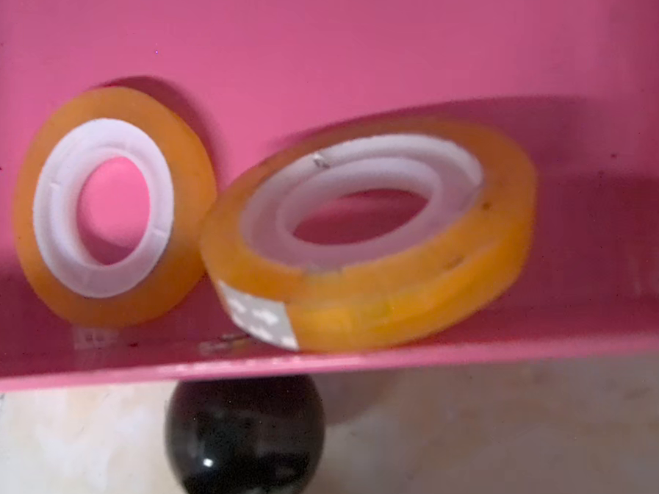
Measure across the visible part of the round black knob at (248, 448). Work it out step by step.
Actual size ≈ 2.8 cm
Edges: (167, 453), (323, 445)
Size in pixels = sqrt((323 - 167)^2 + (453 - 445)^2) = 156 px
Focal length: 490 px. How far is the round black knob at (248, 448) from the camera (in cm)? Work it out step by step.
Distance from the camera = focal length * actual size / size in pixels = 490 * 2.8 / 156 = 8.8 cm
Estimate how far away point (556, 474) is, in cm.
10.0
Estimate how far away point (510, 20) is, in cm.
9.6
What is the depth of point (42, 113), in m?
0.13
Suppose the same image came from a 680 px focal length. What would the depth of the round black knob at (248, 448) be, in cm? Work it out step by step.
Distance from the camera = focal length * actual size / size in pixels = 680 * 2.8 / 156 = 12.2 cm
